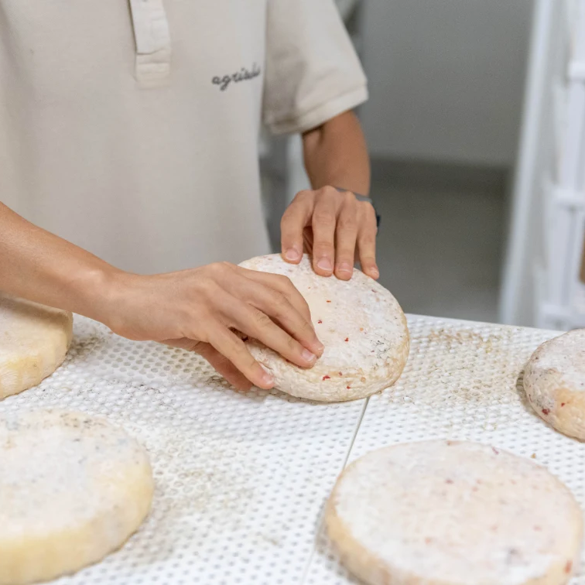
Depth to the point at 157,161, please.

146.7 cm

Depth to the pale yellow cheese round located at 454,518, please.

97.9 cm

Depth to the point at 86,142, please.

142.5 cm

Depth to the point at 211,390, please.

114.6 cm

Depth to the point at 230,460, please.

106.0 cm

